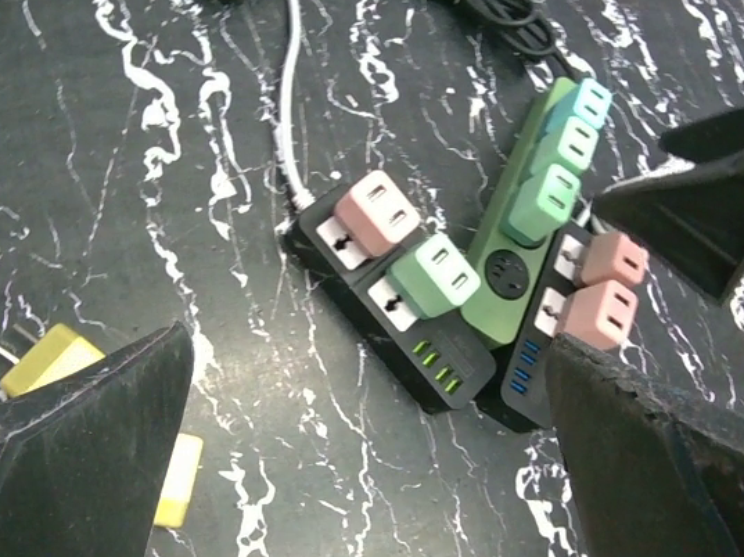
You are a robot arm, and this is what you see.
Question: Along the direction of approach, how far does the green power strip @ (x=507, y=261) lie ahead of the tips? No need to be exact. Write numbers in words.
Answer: eight inches

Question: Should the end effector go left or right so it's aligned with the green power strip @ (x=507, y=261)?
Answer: right

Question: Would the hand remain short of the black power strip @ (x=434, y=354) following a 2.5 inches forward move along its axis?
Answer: yes

